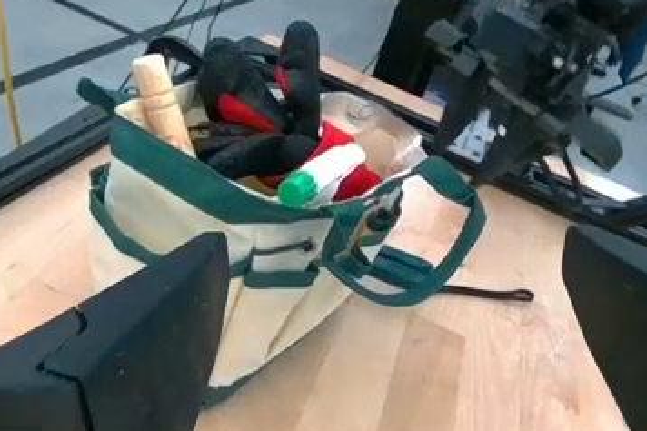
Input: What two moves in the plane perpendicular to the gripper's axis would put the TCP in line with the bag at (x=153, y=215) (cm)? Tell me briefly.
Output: It's 8.4 cm to the left and 5.1 cm down.
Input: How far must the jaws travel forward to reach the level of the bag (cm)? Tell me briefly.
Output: 11.4 cm.
